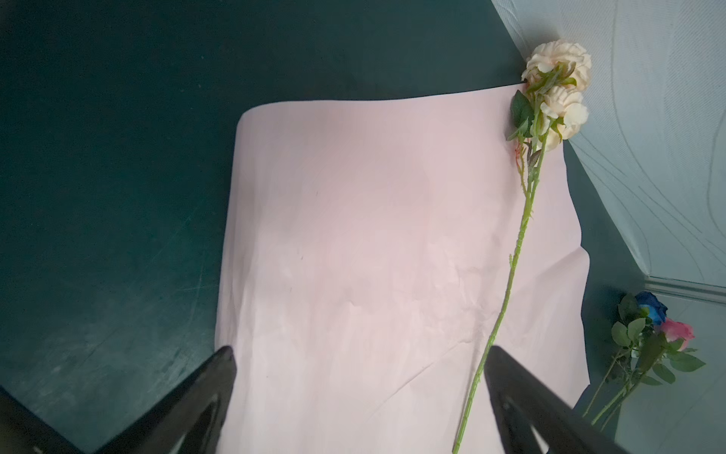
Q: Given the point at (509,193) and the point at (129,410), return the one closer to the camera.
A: The point at (129,410)
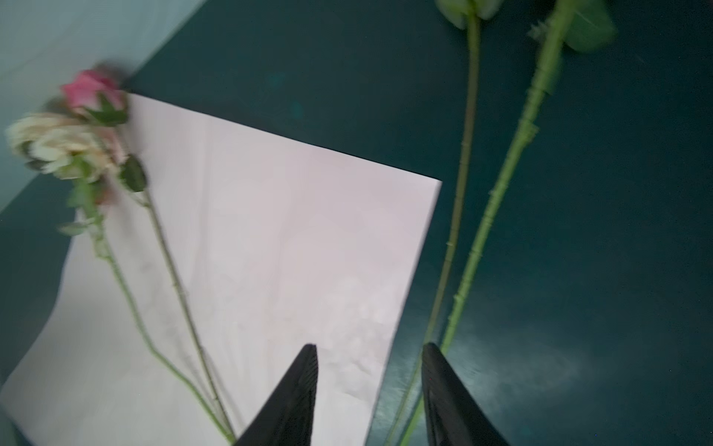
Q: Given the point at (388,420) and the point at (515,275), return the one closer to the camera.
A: The point at (515,275)
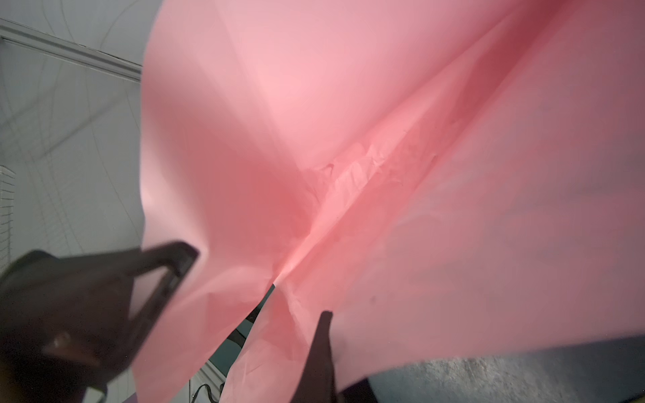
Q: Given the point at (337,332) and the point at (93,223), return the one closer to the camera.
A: The point at (337,332)
